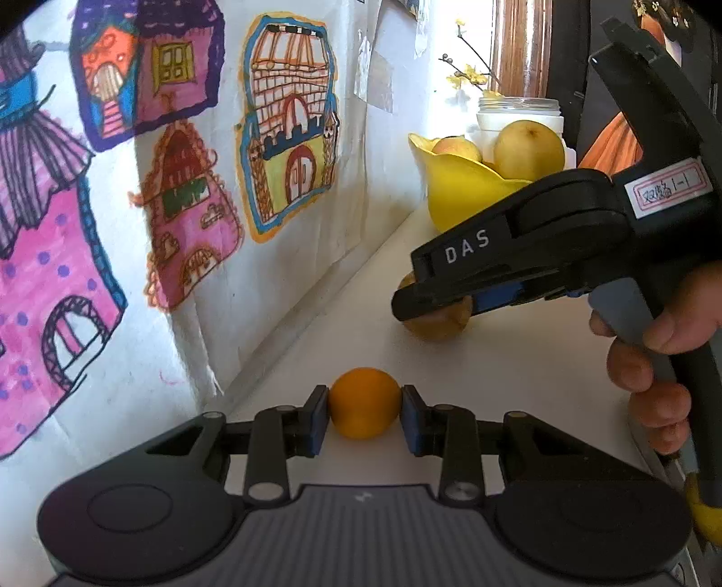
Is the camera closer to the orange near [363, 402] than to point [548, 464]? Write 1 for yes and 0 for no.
0
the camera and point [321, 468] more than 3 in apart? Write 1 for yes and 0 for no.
1
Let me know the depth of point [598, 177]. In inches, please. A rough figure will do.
Roughly 3 in
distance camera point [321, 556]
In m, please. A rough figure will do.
Roughly 0.04 m
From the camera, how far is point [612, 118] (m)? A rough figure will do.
Roughly 0.47 m
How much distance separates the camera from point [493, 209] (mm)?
Roughly 104 mm
